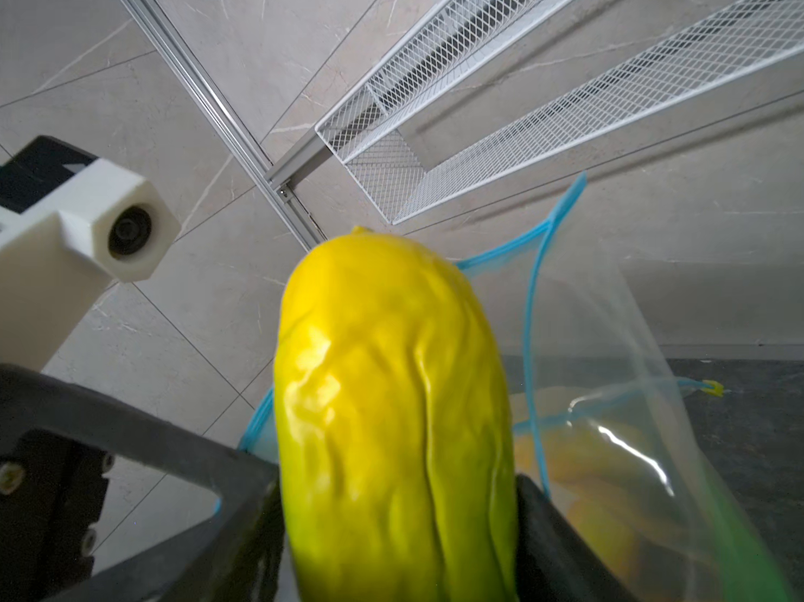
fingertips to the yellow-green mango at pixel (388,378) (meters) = 0.041
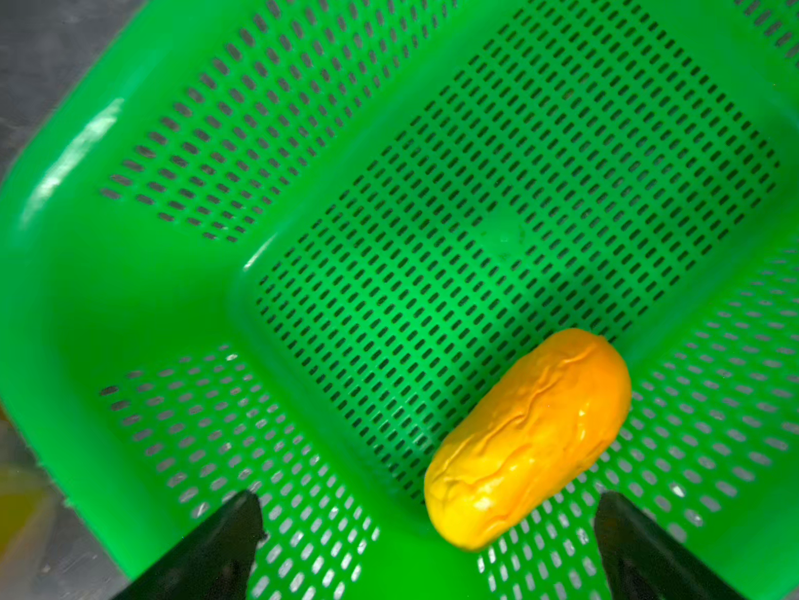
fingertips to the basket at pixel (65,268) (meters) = 0.154
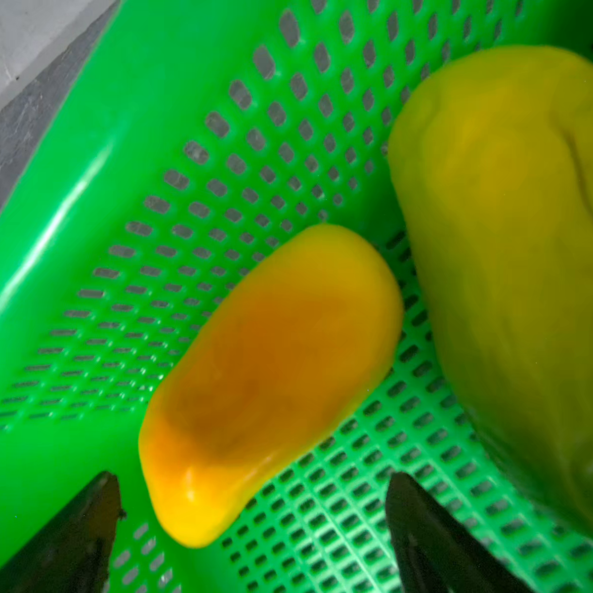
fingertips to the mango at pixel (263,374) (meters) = 0.031
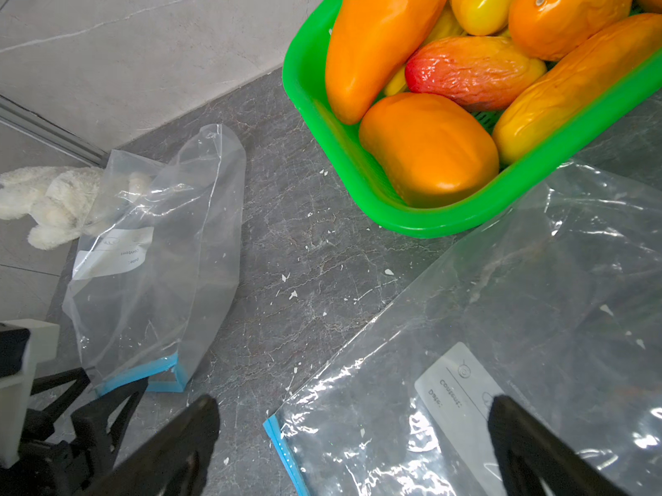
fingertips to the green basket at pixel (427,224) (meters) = 0.106
